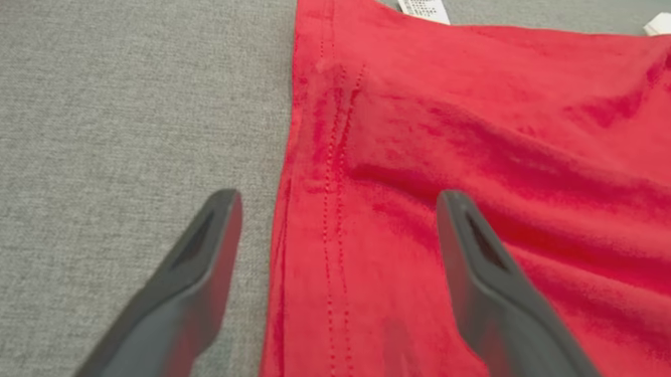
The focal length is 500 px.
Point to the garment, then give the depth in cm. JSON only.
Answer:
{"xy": [585, 166], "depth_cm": 17.8}

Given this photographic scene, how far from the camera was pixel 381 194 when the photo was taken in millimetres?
170

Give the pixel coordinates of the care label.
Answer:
(423, 7)

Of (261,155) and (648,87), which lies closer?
(261,155)

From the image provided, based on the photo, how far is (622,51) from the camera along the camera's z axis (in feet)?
0.846

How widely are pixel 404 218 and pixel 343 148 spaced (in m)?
0.033

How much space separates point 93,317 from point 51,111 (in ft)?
0.288

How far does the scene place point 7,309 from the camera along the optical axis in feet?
0.426

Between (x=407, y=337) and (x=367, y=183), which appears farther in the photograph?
(x=367, y=183)

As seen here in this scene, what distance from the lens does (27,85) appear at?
18.5 cm

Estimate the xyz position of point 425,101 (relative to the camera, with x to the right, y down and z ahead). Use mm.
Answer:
(32, -32, 177)

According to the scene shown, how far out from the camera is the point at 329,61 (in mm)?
189

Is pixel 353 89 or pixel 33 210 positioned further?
pixel 353 89

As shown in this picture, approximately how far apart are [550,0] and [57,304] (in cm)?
34.5

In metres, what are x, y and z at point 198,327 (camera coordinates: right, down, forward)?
(-0.022, 0.023, 0.080)

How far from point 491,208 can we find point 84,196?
0.133 meters

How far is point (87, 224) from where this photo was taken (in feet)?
0.493

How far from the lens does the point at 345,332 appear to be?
13.7 cm

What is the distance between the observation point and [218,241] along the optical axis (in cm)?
8.7
